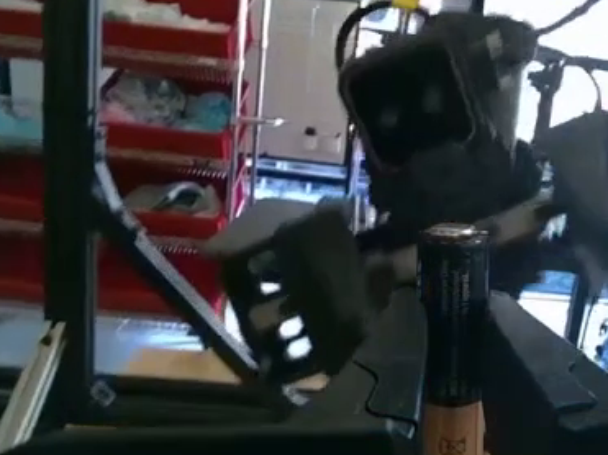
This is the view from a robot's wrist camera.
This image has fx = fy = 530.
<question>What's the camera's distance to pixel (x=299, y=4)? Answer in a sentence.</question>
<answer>Along the camera's viewing axis, pixel (x=299, y=4) is 2.92 m out.</answer>
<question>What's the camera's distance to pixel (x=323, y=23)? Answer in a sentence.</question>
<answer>Along the camera's viewing axis, pixel (x=323, y=23) is 2.94 m out.</answer>
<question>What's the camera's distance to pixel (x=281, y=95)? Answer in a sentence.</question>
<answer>Along the camera's viewing axis, pixel (x=281, y=95) is 3.01 m out.</answer>
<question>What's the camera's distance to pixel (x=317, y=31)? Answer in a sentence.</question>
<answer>Along the camera's viewing axis, pixel (x=317, y=31) is 2.94 m out.</answer>
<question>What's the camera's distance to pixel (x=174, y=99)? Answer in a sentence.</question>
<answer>Along the camera's viewing axis, pixel (x=174, y=99) is 2.37 m out.</answer>
